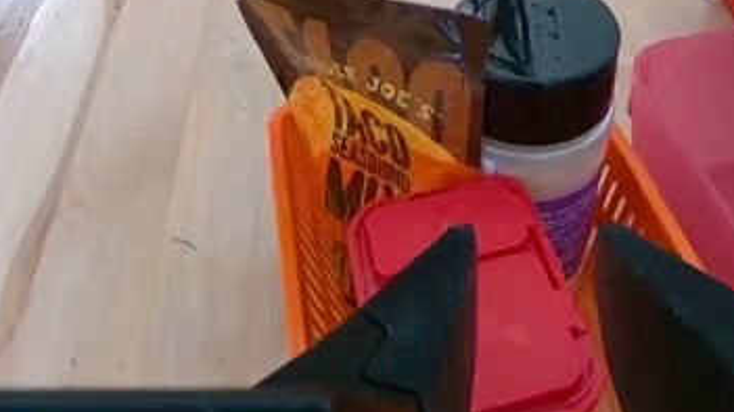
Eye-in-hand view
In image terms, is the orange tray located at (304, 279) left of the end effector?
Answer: yep
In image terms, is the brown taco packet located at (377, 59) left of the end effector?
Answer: yep
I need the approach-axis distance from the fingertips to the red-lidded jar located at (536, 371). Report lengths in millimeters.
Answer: 18 millimeters
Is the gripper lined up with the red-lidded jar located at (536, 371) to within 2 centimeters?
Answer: nope
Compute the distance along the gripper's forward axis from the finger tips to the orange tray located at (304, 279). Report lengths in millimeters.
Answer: 70 millimeters
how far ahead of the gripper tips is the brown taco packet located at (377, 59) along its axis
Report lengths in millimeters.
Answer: 71 millimeters
